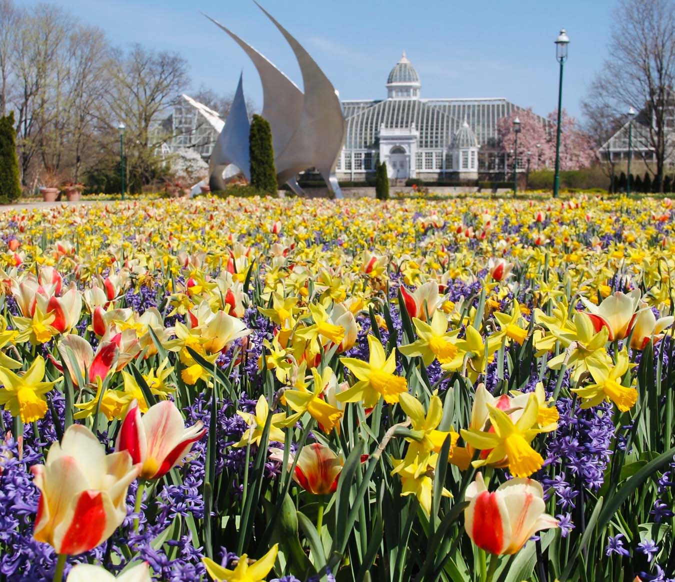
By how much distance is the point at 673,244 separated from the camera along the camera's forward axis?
3.70m

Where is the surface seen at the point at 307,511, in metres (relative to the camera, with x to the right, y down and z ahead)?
(-0.05, 0.38, 1.20)

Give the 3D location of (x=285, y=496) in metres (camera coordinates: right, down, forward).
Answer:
(-0.08, 0.31, 1.06)

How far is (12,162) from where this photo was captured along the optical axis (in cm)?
2527

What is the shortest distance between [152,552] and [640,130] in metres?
47.7

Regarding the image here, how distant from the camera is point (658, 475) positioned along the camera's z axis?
1.38 m

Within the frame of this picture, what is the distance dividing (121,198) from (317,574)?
25.2 meters

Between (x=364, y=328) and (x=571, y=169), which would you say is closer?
(x=364, y=328)

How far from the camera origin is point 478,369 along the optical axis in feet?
4.22

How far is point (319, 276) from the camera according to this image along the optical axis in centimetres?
233

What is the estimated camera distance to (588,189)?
42625mm

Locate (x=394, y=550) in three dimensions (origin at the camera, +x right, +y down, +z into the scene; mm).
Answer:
(87, 393, 1052)

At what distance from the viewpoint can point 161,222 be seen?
22.8ft

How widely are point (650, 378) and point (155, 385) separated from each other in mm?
1017

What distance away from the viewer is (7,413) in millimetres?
1552

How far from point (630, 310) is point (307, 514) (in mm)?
788

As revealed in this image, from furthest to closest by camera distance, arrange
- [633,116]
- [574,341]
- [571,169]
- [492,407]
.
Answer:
[571,169] > [633,116] > [574,341] > [492,407]

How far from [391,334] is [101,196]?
2803 centimetres

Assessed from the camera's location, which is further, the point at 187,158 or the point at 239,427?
the point at 187,158

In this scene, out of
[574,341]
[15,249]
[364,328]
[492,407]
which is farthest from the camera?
[15,249]

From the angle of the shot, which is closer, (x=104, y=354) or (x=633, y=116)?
(x=104, y=354)

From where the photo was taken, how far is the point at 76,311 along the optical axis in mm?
1703

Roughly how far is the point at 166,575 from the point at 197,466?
1.20 feet
